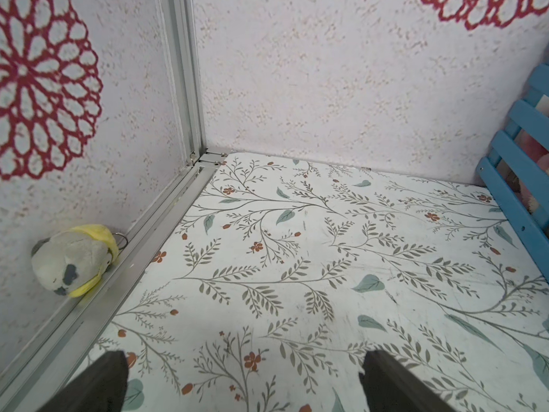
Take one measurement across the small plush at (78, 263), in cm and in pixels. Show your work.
Physical size ≈ 6.2 cm
Opposite edges: (63, 231), (91, 290)
Apparent size = √((91 - 63)² + (290 - 231)²) = 65 px
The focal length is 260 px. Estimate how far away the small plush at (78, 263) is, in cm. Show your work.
Depth = focal length · physical size / apparent size = 260 · 6.2 / 65 = 24.8 cm
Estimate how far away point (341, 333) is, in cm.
21.6
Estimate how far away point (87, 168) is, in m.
0.290
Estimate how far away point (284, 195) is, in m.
0.353
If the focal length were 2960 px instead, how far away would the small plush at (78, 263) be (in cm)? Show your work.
Depth = focal length · physical size / apparent size = 2960 · 6.2 / 65 = 282.3 cm
